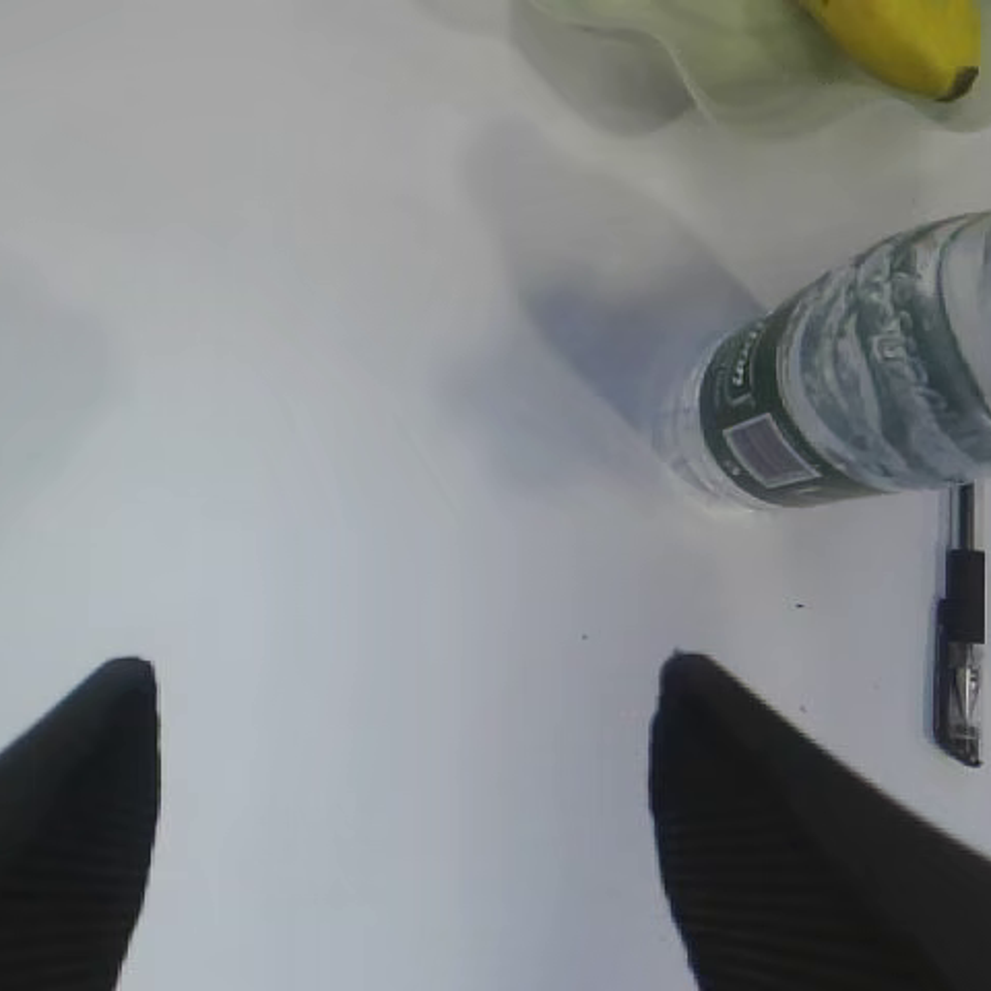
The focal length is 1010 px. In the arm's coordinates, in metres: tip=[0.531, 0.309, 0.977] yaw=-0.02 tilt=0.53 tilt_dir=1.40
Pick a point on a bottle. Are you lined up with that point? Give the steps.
Bottle: pixel (897, 376)
Going straight down, the gripper lands at: (337, 662)
Error right in the picture: about 0.114 m
Error up in the picture: about 0.066 m
Picture right, in the arm's axes = (cos(yaw), sin(yaw)) = (cos(-0.02), sin(-0.02)) = (1.000, -0.020)
Picture up, in the arm's axes = (-sin(yaw), cos(yaw)) = (0.020, 1.000)
Move = error right * picture right + error up * picture up = 0.114 * (1.000, -0.020) + 0.066 * (0.020, 1.000) = (0.115, 0.064) m
Goal = tip + move = (0.531, 0.309) + (0.115, 0.064) = (0.646, 0.373) m
Length of the move = sqrt(0.115^2 + 0.064^2) = 0.132 m
Lined up (within 0.02 m)? 0.132 >= 0.02, so no
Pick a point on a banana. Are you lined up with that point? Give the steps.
Banana: pixel (919, 46)
Going straight down, the gripper lands at: (337, 662)
Error right in the picture: about 0.170 m
Error up in the picture: about 0.187 m
Picture right, in the arm's axes = (cos(yaw), sin(yaw)) = (cos(-0.02), sin(-0.02)) = (1.000, -0.020)
Picture up, in the arm's axes = (-sin(yaw), cos(yaw)) = (0.020, 1.000)
Move = error right * picture right + error up * picture up = 0.170 * (1.000, -0.020) + 0.187 * (0.020, 1.000) = (0.174, 0.184) m
Goal = tip + move = (0.531, 0.309) + (0.174, 0.184) = (0.705, 0.493) m
Length of the move = sqrt(0.174^2 + 0.184^2) = 0.253 m
Lined up (within 0.02 m)? 0.253 >= 0.02, so no
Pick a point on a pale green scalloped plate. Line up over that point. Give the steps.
Pale green scalloped plate: pixel (760, 67)
Going straight down, the gripper lands at: (337, 662)
Error right in the picture: about 0.142 m
Error up in the picture: about 0.205 m
Picture right, in the arm's axes = (cos(yaw), sin(yaw)) = (cos(-0.02), sin(-0.02)) = (1.000, -0.020)
Picture up, in the arm's axes = (-sin(yaw), cos(yaw)) = (0.020, 1.000)
Move = error right * picture right + error up * picture up = 0.142 * (1.000, -0.020) + 0.205 * (0.020, 1.000) = (0.146, 0.202) m
Goal = tip + move = (0.531, 0.309) + (0.146, 0.202) = (0.677, 0.511) m
Length of the move = sqrt(0.146^2 + 0.202^2) = 0.249 m
Lined up already (within 0.02 m)? 0.249 >= 0.02, so no
